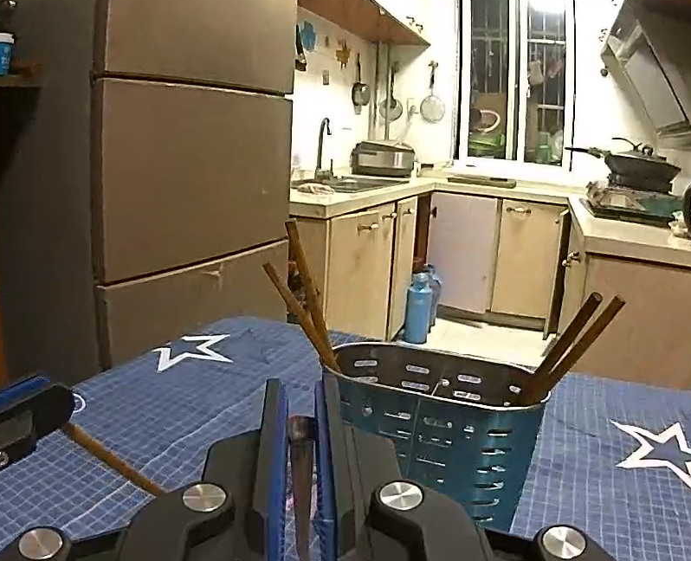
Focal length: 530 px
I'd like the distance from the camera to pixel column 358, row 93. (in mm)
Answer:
Approximately 3115mm
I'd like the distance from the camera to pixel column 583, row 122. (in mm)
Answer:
Approximately 3025mm
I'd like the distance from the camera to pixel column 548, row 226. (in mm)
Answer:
Approximately 2734mm
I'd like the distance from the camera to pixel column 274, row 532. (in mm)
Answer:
Approximately 77mm
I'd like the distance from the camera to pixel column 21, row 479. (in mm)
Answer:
Approximately 377mm
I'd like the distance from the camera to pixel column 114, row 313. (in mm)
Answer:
Approximately 845mm
